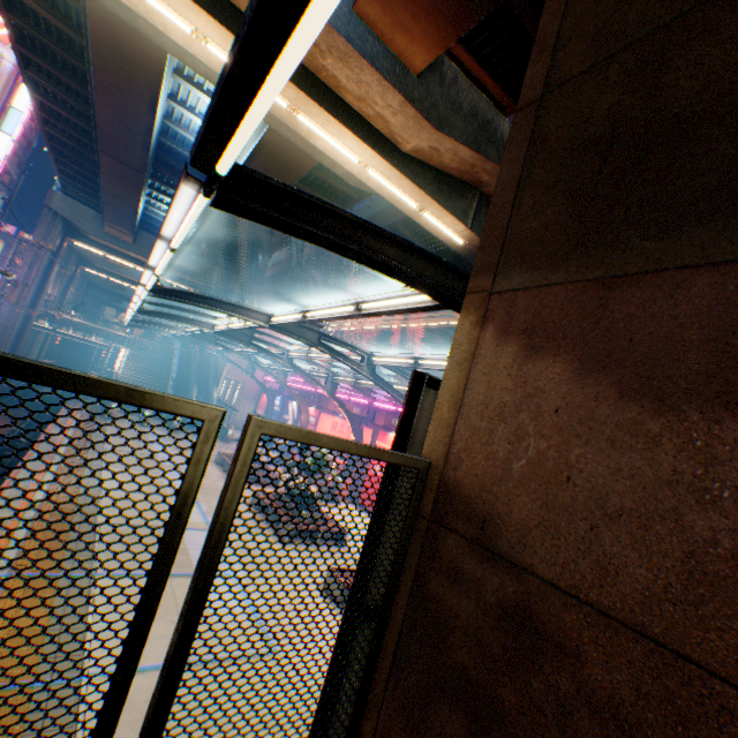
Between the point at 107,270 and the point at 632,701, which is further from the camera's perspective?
the point at 107,270

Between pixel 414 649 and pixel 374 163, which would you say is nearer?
pixel 414 649

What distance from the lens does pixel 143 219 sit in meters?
29.9

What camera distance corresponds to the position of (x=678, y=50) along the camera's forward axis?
194 cm

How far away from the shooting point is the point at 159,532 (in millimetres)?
11008

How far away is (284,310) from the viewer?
134 ft

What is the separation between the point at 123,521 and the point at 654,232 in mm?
13677

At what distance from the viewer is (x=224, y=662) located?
22.2 ft

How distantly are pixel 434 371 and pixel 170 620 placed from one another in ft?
151

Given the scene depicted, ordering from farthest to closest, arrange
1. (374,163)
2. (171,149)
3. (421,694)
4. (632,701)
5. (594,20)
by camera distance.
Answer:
(171,149) → (374,163) → (594,20) → (421,694) → (632,701)

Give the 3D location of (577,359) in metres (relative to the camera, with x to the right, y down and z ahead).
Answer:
(1.04, -0.05, 1.85)

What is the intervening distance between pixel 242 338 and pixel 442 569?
1655 centimetres

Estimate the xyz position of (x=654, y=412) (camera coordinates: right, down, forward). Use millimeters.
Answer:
(1184, 179, 1530)

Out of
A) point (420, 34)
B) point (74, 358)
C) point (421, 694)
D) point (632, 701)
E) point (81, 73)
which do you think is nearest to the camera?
point (632, 701)

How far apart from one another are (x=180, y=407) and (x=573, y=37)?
3470mm

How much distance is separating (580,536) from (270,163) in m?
17.2

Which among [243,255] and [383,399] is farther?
[243,255]

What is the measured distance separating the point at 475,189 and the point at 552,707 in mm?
14413

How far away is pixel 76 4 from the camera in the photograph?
12.1 metres

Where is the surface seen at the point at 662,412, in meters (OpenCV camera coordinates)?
(1.20, 0.18, 1.51)

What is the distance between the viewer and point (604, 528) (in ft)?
5.05

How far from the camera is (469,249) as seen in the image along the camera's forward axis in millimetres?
14430

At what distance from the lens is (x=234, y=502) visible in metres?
1.62
